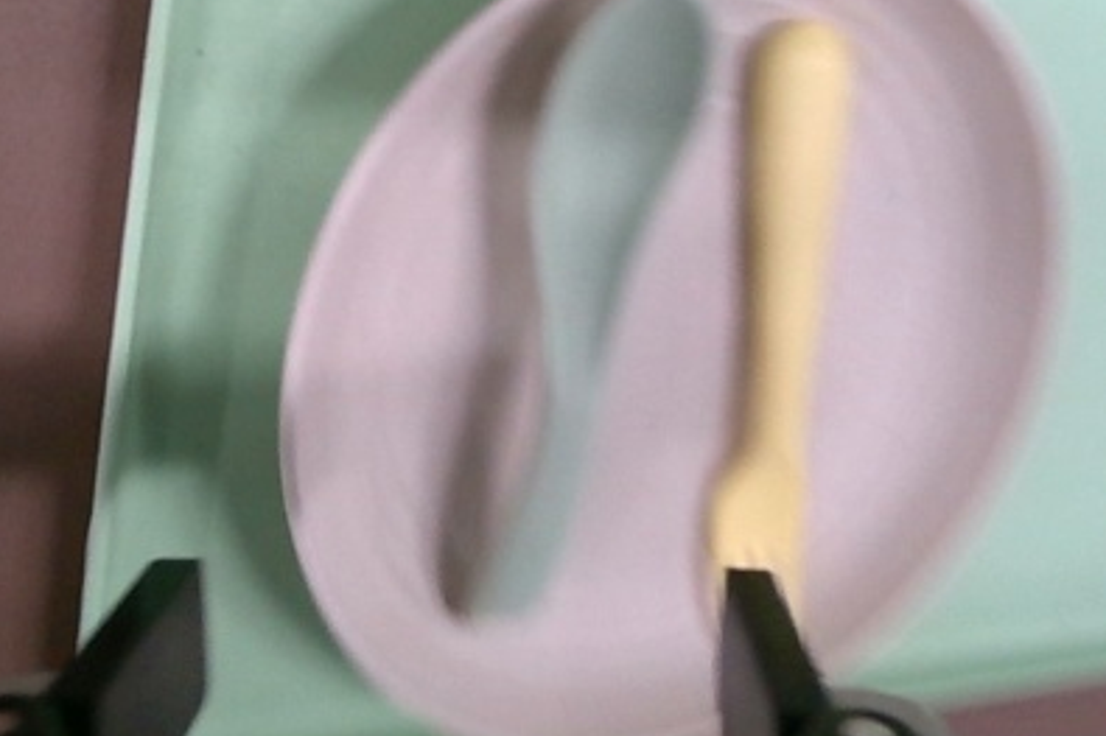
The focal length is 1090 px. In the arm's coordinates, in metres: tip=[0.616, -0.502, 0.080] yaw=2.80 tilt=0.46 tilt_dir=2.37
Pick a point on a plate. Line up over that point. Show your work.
Plate: at (413, 362)
Where the gripper would land: (355, 479)
Gap right in the picture ≈ 0.014 m
Gap up in the picture ≈ 0.021 m
Picture right, in the arm's axes = (cos(yaw), sin(yaw)) = (cos(2.80), sin(2.80)) = (-0.942, 0.335)
Picture up, in the arm's axes = (-sin(yaw), cos(yaw)) = (-0.335, -0.942)
Move = gap right × picture right + gap up × picture up = 0.014 × (-0.942, 0.335) + 0.021 × (-0.335, -0.942) = (-0.020, -0.015) m
Target = tip + move = (0.616, -0.502) + (-0.020, -0.015) = (0.596, -0.517) m
Length of the move = √((-0.020)² + (-0.015)²) = 0.025 m
Lined up already (within 0.02 m)? 0.025 ≥ 0.02, so no
